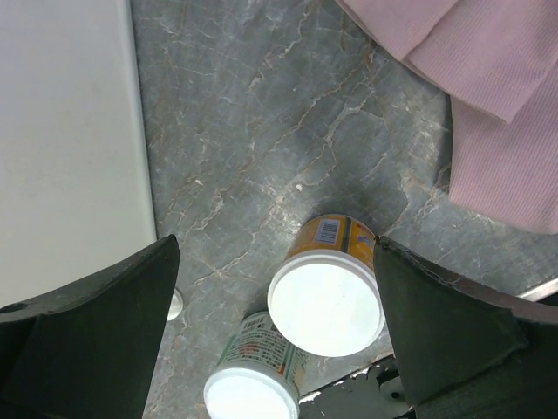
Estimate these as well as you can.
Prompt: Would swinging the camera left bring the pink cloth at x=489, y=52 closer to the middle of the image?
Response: No.

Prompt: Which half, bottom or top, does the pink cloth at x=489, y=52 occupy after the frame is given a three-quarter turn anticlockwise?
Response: Bottom.

